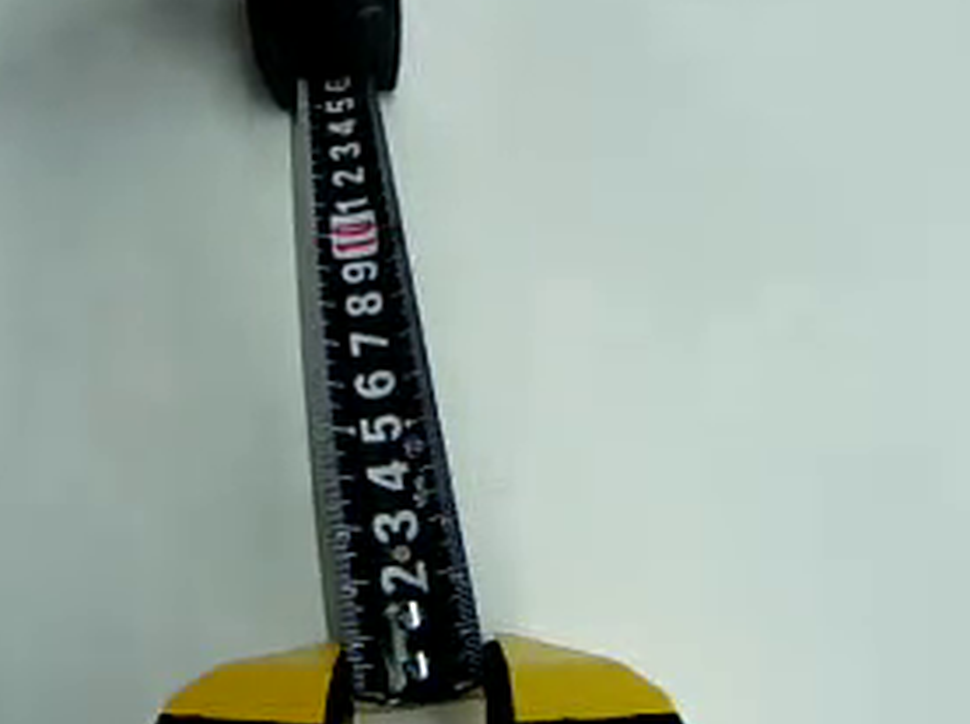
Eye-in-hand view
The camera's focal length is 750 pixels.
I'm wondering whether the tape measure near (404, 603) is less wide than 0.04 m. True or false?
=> true
